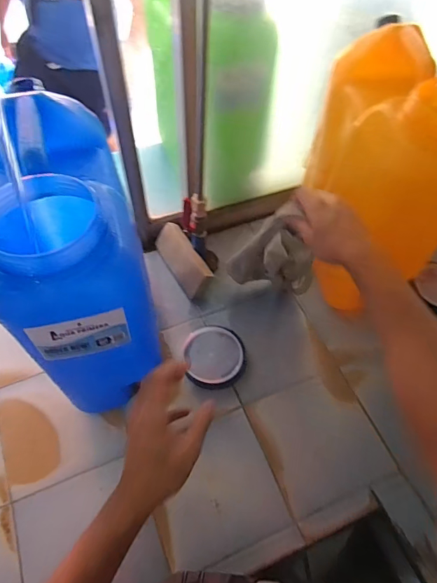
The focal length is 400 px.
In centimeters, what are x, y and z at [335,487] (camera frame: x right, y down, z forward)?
(19.0, 31.9, 64.1)

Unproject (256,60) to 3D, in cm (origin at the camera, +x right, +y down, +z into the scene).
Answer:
(6.6, -39.8, 70.5)

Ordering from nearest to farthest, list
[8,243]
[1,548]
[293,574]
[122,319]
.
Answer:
[8,243]
[122,319]
[1,548]
[293,574]

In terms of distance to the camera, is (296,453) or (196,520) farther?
(296,453)

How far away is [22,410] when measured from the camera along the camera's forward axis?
2.283 feet

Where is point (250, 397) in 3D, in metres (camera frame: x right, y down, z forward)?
(0.058, 0.195, 0.728)

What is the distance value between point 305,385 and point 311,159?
17.72 inches

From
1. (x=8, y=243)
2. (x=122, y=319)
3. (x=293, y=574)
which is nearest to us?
(x=8, y=243)

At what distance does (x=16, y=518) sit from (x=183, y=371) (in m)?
0.40

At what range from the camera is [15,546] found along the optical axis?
57.8cm

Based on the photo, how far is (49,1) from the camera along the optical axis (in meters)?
1.44

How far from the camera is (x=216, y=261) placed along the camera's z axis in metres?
0.88

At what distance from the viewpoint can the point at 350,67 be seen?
651mm

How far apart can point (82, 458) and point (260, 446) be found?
296 millimetres

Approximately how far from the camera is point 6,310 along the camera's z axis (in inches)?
16.47

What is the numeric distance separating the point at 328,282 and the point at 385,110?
0.36m

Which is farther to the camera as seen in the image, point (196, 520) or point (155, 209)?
point (155, 209)

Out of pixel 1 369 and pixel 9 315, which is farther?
pixel 1 369

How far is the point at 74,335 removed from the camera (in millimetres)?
454

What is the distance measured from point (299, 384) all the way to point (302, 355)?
5.8 cm

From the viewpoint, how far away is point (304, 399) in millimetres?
712

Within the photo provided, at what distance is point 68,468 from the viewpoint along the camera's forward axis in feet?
2.08

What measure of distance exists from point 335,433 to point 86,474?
1.360ft
